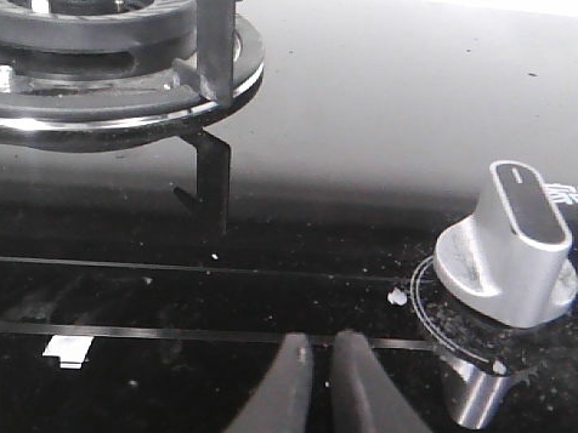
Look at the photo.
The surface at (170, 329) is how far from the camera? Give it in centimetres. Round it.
17

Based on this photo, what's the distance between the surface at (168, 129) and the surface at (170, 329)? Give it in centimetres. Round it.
12

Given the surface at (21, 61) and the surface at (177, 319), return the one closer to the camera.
surface at (177, 319)

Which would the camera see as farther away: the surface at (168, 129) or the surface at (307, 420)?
surface at (168, 129)

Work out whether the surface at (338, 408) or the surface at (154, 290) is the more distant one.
surface at (154, 290)

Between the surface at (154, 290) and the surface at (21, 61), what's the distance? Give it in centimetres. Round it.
15

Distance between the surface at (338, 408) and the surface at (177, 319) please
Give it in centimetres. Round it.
9

